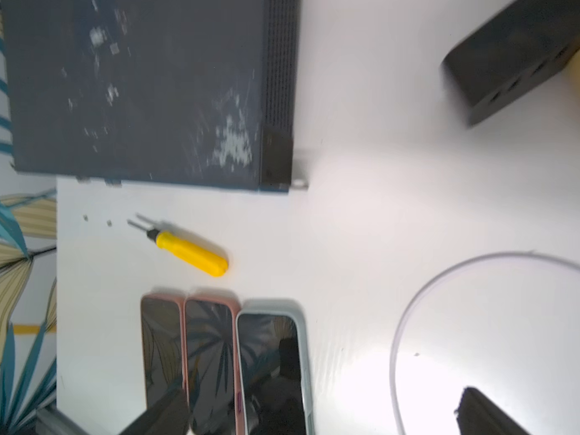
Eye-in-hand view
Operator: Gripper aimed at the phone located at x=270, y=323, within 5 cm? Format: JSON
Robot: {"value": false}
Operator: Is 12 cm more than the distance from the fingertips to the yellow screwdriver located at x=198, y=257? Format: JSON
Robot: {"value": false}
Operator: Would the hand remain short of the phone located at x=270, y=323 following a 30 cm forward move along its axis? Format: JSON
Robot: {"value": false}
